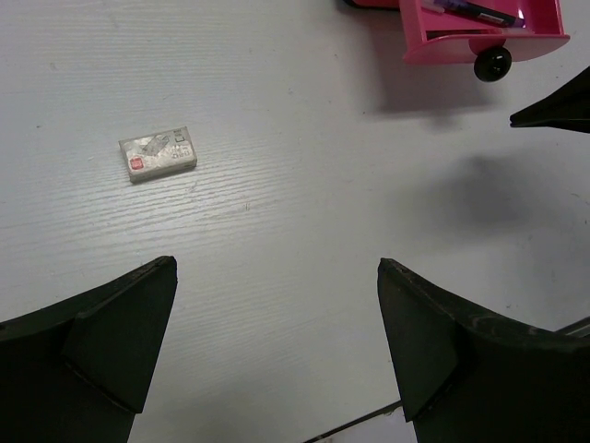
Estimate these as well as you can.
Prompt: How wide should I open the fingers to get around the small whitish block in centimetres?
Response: I'd say 3.4cm.

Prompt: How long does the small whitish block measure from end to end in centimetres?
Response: It measures roughly 5.1cm.

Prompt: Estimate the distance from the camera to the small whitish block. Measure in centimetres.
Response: Maybe 28.5cm.

